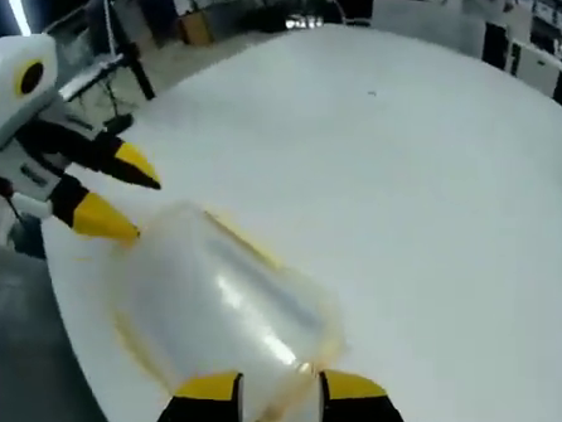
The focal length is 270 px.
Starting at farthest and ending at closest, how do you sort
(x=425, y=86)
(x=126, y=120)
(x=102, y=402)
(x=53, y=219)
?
(x=126, y=120) > (x=425, y=86) > (x=53, y=219) > (x=102, y=402)

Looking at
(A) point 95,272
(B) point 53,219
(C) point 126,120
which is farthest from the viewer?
(C) point 126,120

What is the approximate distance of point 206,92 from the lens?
1.813 ft

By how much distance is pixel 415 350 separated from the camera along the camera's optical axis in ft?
0.57

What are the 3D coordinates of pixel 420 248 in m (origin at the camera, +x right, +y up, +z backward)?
(0.135, -0.033, -0.233)

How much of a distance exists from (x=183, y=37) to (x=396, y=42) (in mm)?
5244

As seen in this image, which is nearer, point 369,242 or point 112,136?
point 112,136

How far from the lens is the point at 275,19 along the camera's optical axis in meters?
4.10

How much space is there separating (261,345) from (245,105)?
0.41m

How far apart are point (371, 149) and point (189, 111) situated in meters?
0.37

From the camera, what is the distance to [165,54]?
4.42 meters

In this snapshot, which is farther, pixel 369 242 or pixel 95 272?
pixel 95 272

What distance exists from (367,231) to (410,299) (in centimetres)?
8.0

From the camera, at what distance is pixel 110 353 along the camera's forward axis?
8.07 inches

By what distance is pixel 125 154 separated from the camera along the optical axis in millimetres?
183

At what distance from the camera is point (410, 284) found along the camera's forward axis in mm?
213

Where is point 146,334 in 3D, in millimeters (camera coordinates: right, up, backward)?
(-127, -112, -209)

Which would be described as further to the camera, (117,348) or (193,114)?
(193,114)

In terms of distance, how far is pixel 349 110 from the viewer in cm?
40.5

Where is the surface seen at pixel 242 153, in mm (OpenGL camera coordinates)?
(-53, 82, -366)

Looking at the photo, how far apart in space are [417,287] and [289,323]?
0.390 ft

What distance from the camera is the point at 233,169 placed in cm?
34.6

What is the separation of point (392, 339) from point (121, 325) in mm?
261
